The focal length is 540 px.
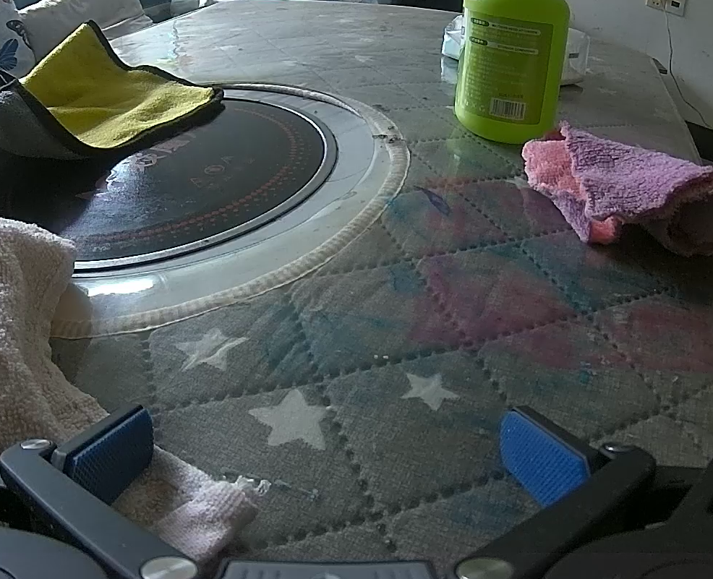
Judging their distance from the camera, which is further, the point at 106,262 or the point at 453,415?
the point at 106,262

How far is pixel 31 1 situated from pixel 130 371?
87.85 inches

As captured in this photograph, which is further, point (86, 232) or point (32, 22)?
point (32, 22)

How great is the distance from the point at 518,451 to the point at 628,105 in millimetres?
417

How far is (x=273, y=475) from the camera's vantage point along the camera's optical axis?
0.144 meters

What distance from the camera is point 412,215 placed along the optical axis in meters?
0.255

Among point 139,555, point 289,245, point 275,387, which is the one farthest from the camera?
point 289,245

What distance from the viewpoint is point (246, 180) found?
0.945ft

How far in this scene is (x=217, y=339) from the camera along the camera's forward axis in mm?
186

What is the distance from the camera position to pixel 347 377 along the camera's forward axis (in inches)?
6.84

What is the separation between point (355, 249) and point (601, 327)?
10.8cm

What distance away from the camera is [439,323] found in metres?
0.195

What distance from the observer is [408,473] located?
0.146 meters

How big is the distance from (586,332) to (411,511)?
0.101m

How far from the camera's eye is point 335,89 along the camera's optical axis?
40.7 centimetres

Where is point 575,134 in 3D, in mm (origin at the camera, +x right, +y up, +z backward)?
(119, 83, -266)

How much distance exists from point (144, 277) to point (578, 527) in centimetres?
19.6

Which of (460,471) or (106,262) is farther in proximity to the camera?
(106,262)

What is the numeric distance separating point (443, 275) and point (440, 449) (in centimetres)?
8.5

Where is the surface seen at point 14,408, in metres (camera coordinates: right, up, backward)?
(-0.099, -0.035, -0.131)

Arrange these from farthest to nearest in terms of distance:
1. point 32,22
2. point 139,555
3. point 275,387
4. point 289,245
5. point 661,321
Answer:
point 32,22 → point 289,245 → point 661,321 → point 275,387 → point 139,555

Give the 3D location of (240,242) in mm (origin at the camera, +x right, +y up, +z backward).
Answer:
(-52, 21, -238)

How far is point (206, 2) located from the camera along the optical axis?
211.1 centimetres
